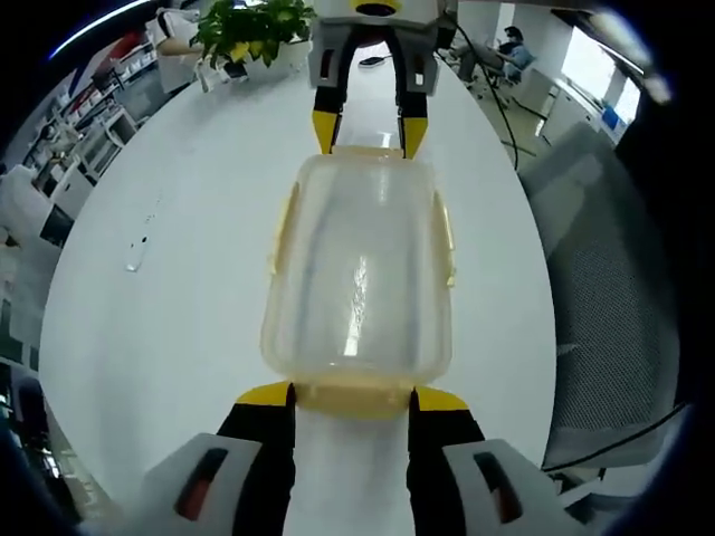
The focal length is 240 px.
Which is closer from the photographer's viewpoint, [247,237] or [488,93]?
[247,237]

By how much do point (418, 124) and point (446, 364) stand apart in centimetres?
20.4

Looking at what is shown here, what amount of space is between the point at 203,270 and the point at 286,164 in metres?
0.18

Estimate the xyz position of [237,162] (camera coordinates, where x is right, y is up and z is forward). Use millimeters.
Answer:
(-187, 181, 314)

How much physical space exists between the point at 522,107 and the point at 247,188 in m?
4.04

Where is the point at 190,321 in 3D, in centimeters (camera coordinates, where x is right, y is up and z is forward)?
(-18.3, -5.0, 21.5)

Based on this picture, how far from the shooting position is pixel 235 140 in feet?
1.13

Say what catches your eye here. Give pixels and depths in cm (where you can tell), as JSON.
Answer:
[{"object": "container", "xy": [360, 279]}, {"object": "white table", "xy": [168, 324], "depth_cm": 21.2}]

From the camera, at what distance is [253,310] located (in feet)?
0.72

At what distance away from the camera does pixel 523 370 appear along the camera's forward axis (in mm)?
188

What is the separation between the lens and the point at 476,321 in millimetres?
212

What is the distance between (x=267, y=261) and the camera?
0.24m

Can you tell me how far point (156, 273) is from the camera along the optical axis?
0.786ft

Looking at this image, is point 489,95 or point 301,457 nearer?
point 301,457

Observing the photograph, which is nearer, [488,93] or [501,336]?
[501,336]

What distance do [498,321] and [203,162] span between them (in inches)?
19.75

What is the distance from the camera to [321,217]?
0.17 metres

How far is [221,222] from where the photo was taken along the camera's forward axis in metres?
0.27
